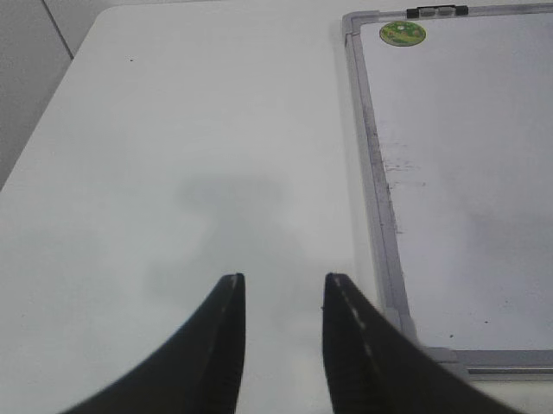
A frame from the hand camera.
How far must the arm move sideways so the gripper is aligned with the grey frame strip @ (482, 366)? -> right 0.134 m
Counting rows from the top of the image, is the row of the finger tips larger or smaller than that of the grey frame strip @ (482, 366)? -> smaller
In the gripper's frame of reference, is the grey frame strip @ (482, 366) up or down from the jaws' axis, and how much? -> down 0.135 m
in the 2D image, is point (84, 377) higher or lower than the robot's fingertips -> lower
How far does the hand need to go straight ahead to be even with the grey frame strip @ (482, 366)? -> 0.127 m
